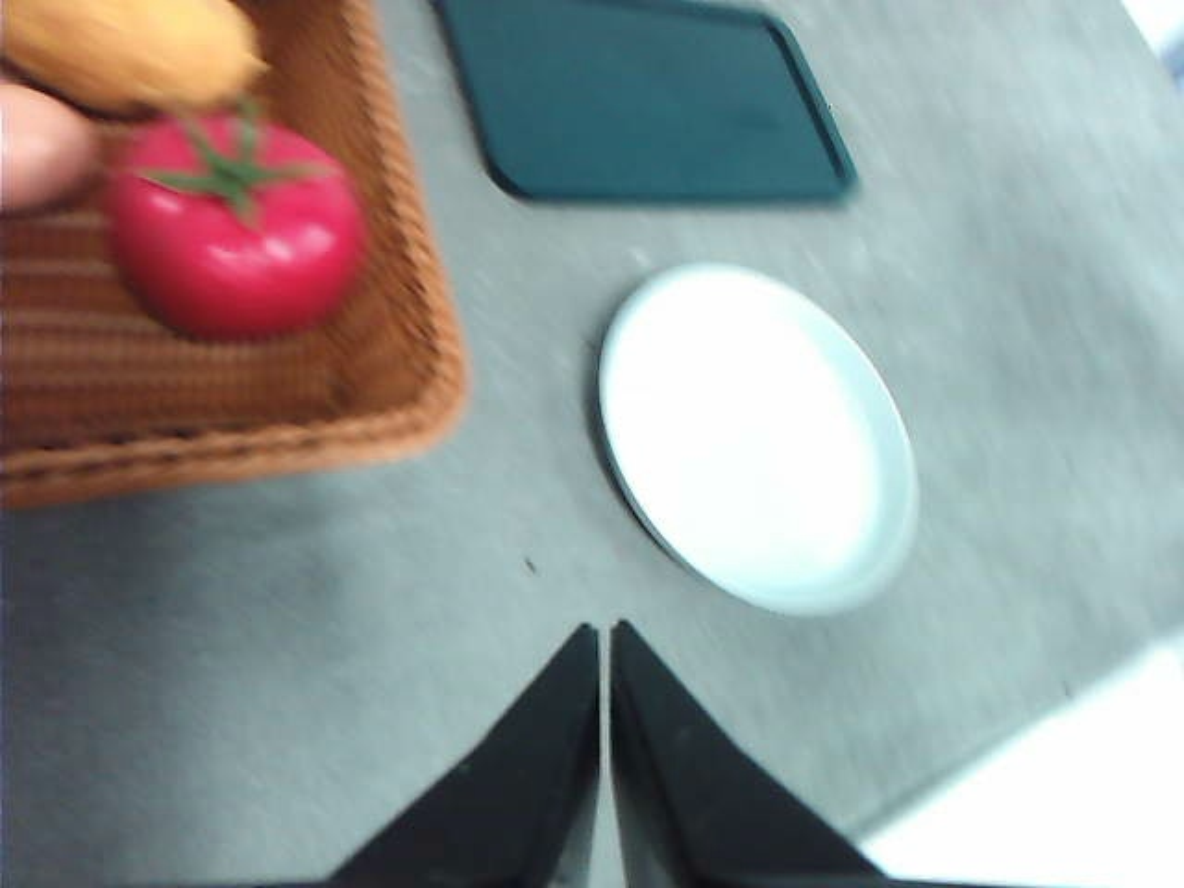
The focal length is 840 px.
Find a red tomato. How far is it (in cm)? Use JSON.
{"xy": [232, 246], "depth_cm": 26.9}
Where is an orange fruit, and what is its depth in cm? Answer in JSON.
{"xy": [139, 45], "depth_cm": 30.0}
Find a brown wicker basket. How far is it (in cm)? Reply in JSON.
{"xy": [398, 315], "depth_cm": 31.8}
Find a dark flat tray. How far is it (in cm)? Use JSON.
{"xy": [648, 97], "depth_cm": 50.4}
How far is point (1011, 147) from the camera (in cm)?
69.0
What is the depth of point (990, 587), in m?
0.476
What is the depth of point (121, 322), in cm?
30.9
